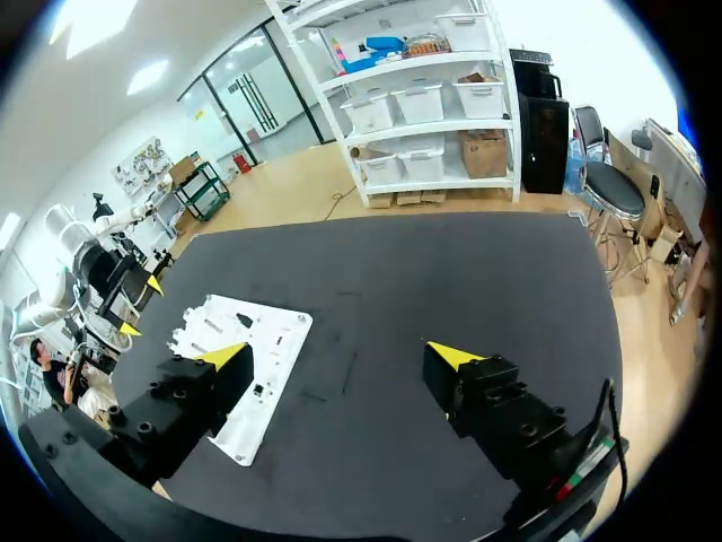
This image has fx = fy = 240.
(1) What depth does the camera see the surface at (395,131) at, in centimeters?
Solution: 122.9 centimeters.
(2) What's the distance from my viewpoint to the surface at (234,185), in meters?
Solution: 3.362 meters.
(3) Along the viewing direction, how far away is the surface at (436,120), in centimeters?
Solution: 110.8 centimeters.
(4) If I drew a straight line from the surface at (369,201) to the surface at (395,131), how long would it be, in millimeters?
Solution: 577 millimeters.
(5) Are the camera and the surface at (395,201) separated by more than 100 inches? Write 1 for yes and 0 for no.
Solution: 0
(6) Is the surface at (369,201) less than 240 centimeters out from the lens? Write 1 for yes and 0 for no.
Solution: 1
